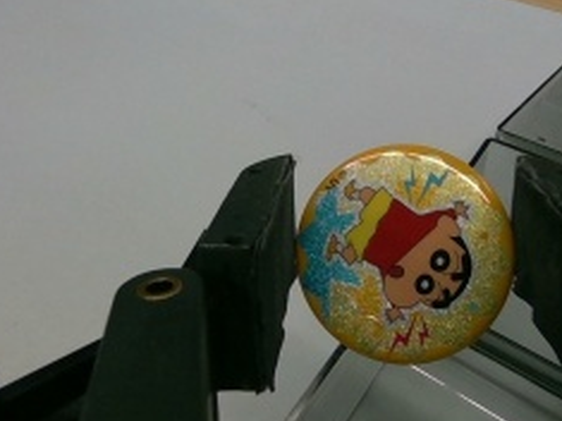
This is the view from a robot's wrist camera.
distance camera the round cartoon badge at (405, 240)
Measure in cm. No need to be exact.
Looks like 9 centimetres.
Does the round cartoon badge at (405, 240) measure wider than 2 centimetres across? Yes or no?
Yes
